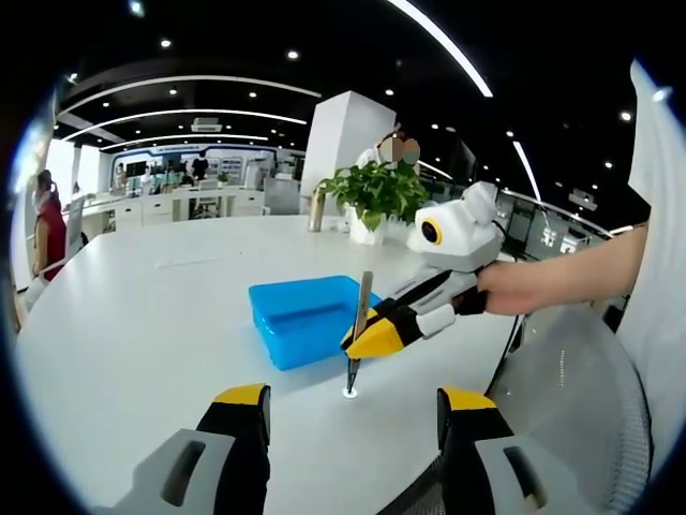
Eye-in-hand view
As far as I can tell, the point at [319, 168] is 9.9 feet from the camera.
Relative to the point at [303, 203], the point at [235, 163] is further back by 4.3 feet.
Of the point at [360, 314] and the point at [188, 155], the one in front from the camera's view is the point at [360, 314].
Comparing how far the point at [300, 415] and the point at [247, 241] are from the camera, the nearer is the point at [300, 415].
The 3D distance between the point at [247, 241] and the point at [360, 314] comes to 1.9 feet.
